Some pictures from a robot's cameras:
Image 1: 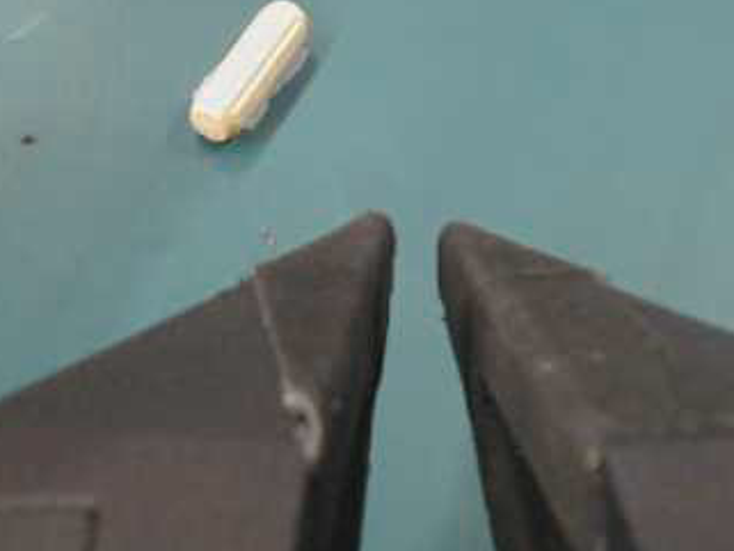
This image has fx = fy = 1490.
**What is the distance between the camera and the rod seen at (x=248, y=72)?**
Close to 0.226 m.

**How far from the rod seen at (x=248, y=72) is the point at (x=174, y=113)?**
Close to 0.014 m.

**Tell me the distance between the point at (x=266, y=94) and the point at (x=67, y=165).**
roughly 0.032 m

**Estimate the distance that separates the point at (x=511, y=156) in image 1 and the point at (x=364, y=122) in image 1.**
My estimate is 0.024 m.

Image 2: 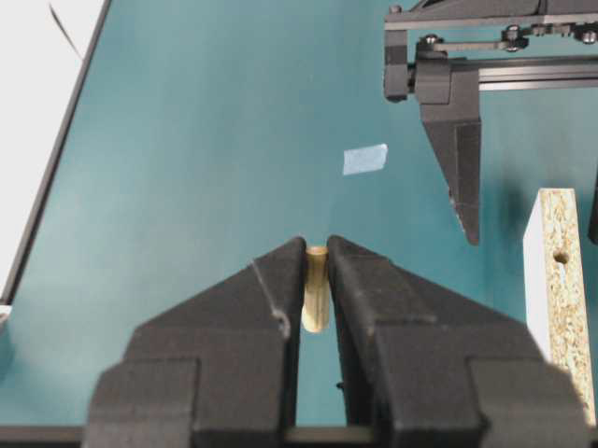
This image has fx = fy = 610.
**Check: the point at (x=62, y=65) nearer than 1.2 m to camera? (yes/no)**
Yes

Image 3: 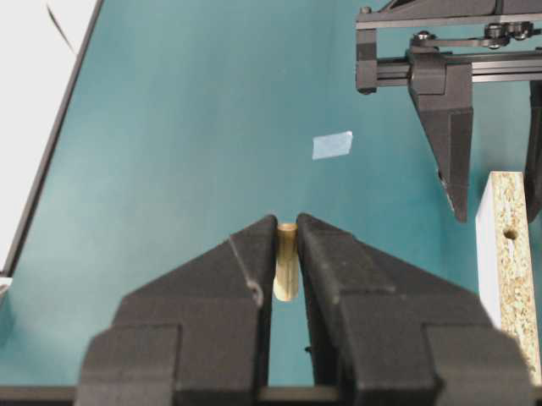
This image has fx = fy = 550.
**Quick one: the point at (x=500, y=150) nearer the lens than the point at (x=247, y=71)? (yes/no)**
Yes

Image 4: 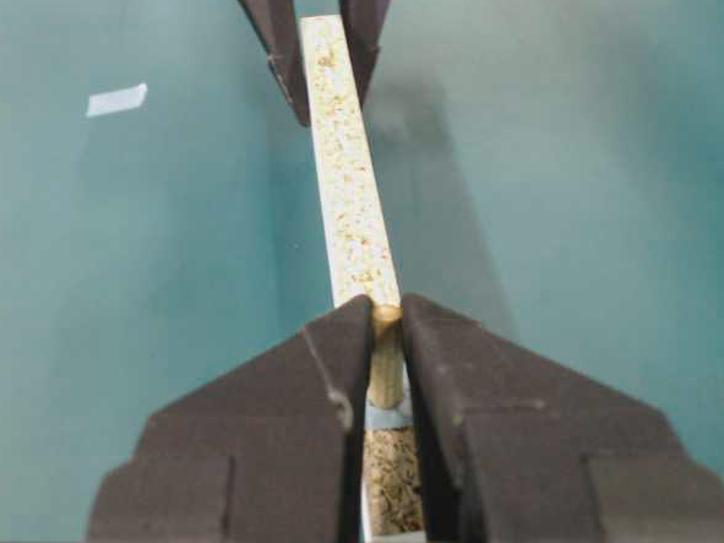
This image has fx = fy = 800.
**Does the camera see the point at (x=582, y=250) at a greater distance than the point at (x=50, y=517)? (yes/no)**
Yes

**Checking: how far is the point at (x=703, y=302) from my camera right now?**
The depth is 0.226 m.

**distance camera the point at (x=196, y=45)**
I'd estimate 0.342 m.

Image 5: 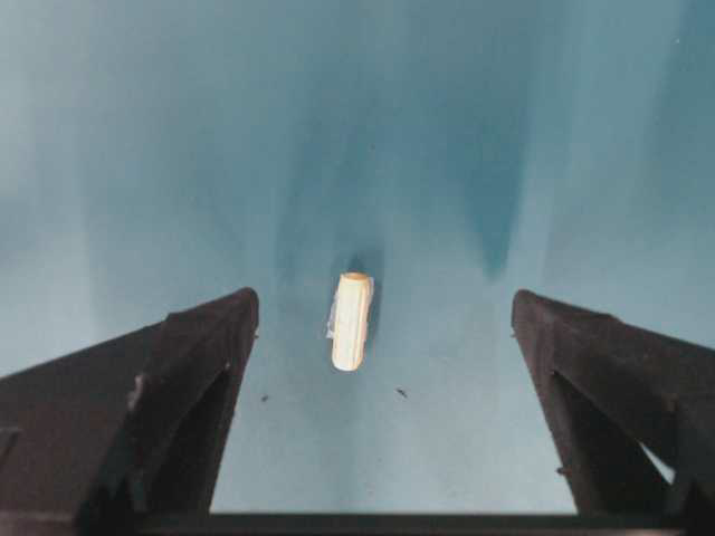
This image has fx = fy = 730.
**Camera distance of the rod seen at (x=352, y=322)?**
The depth is 0.182 m.

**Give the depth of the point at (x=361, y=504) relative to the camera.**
I'd say 0.208 m.

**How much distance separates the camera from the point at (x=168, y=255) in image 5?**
Depth: 0.189 m.

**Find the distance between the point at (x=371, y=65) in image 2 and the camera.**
Depth: 0.420 m.

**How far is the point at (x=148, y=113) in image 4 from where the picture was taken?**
The camera is 0.313 m from the point at (x=148, y=113) in image 4.

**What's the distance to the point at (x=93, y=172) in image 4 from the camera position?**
Maybe 0.293 m.

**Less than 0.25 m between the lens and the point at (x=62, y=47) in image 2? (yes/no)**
No

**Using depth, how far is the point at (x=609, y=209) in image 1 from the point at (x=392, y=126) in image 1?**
About 0.036 m.

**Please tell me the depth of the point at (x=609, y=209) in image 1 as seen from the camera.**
Its depth is about 0.229 m.

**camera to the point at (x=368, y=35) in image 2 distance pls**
0.433 m.

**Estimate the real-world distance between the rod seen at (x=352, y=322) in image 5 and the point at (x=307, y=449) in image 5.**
It comes to 0.044 m.

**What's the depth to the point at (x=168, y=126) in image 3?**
It's 0.440 m away.

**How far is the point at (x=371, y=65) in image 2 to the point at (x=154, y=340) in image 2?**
Roughly 0.370 m in a straight line.

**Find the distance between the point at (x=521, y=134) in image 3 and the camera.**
Close to 0.367 m.

